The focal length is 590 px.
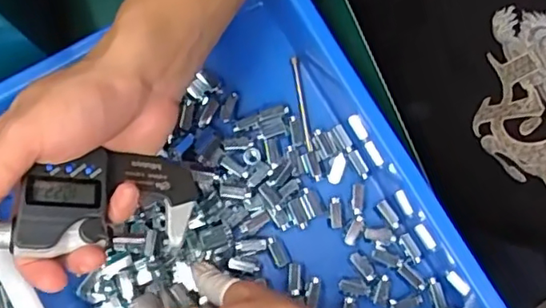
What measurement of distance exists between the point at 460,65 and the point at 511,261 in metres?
0.245

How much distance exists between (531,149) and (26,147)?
0.937 feet

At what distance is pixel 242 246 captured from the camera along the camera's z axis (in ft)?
1.321

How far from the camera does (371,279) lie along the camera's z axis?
397 millimetres

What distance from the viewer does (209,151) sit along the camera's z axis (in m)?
0.405

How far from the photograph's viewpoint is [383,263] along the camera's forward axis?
0.406 meters

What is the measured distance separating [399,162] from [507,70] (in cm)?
9.4

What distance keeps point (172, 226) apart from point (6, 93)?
0.147 metres

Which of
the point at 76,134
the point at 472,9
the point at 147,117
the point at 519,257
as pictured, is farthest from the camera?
the point at 519,257

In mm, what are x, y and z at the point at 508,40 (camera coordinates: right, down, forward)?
(146, -70, 362)

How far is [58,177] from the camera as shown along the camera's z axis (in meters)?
0.294

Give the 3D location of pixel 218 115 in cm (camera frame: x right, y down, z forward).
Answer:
(-3.9, -2.8, 41.9)

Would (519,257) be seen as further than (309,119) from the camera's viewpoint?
Yes

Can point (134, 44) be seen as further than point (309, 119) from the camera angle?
No

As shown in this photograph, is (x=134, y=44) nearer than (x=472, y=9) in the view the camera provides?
Yes

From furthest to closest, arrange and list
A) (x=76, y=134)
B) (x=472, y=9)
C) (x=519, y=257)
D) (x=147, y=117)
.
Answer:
(x=519, y=257) > (x=472, y=9) > (x=147, y=117) > (x=76, y=134)

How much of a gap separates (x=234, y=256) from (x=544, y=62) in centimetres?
23.0

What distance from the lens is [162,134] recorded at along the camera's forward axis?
31.5cm

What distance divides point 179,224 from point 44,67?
14.0cm

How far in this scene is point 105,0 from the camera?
0.490 metres

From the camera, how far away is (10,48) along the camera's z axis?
377 millimetres

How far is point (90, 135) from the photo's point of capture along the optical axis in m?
0.281

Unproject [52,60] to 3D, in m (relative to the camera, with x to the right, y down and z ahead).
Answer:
(-0.140, -0.059, 0.370)
